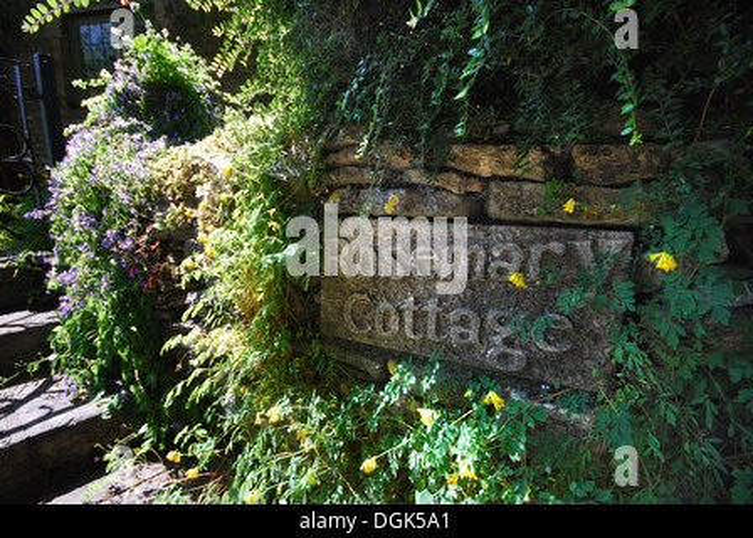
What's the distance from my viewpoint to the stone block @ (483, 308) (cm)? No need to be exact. 91 centimeters
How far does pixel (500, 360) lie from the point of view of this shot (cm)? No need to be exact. 88 centimeters
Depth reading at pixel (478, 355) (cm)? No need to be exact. 91 centimeters
